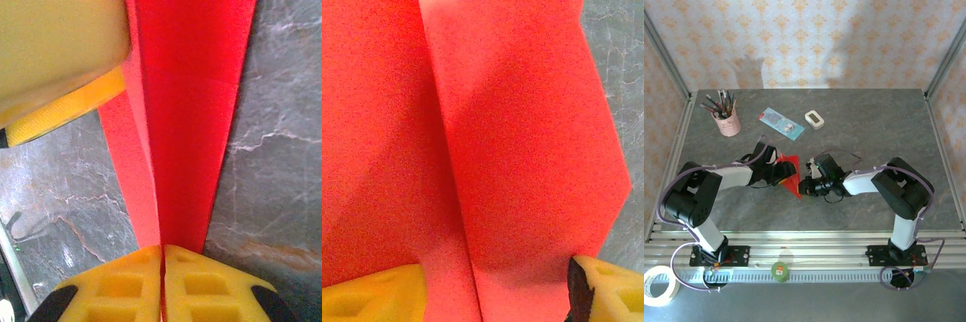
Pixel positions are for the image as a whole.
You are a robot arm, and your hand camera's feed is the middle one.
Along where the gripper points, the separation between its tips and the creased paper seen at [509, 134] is 0.007 m.
